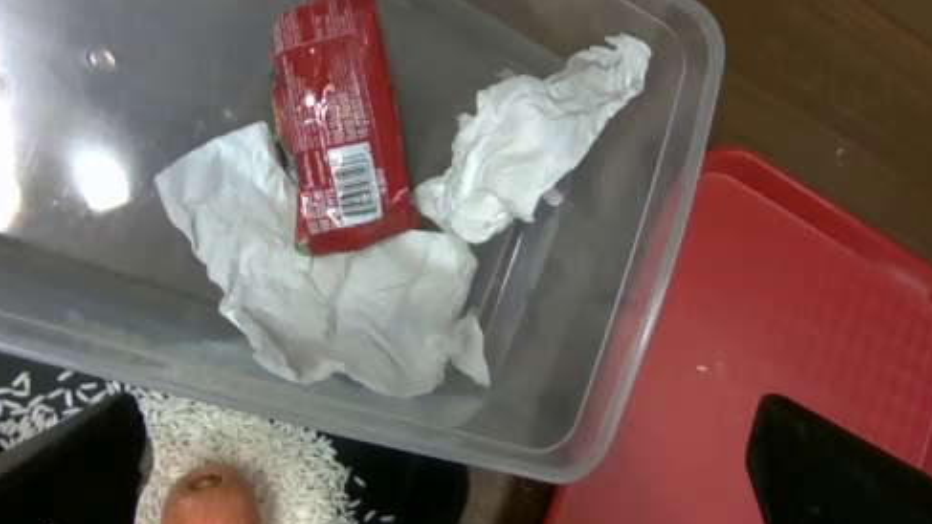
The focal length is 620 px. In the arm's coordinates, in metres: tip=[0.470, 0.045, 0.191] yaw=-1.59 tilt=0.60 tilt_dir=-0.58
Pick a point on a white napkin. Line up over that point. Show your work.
White napkin: pixel (351, 312)
Spot straight below the gripper: (309, 304)
Error right in the image ≈ 0.019 m
Error up in the image ≈ -0.005 m
Image right, in the arm's axes = (cos(yaw), sin(yaw)) = (cos(-1.59), sin(-1.59)) = (-0.019, -1.000)
Image up, in the arm's axes = (-sin(yaw), cos(yaw)) = (1.000, -0.019)
Move = error right × image right + error up × image up = 0.019 × (-0.019, -1.000) + (-0.005) × (1.000, -0.019) = (-0.005, -0.019) m
New position = tip + move = (0.470, 0.045) + (-0.005, -0.019) = (0.465, 0.026) m
Length of the move = √((-0.005)² + (-0.019)²) = 0.01965 m
Already lined up (within 0.02 m)? 0.01965 < 0.02, so yes
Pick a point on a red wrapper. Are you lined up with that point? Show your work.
Red wrapper: pixel (333, 106)
Spot straight below the gripper: (309, 304)
Error right in the image ≈ 0.008 m
Error up in the image ≈ 0.080 m
Image right, in the arm's axes = (cos(yaw), sin(yaw)) = (cos(-1.59), sin(-1.59)) = (-0.019, -1.000)
Image up, in the arm's axes = (-sin(yaw), cos(yaw)) = (1.000, -0.019)
Move = error right × image right + error up × image up = 0.008 × (-0.019, -1.000) + 0.080 × (1.000, -0.019) = (0.080, -0.010) m
New position = tip + move = (0.470, 0.045) + (0.080, -0.010) = (0.550, 0.035) m
Length of the move = √(0.080² + (-0.010)²) = 0.081 m
Lined up (within 0.02 m)? 0.081 ≥ 0.02, so no
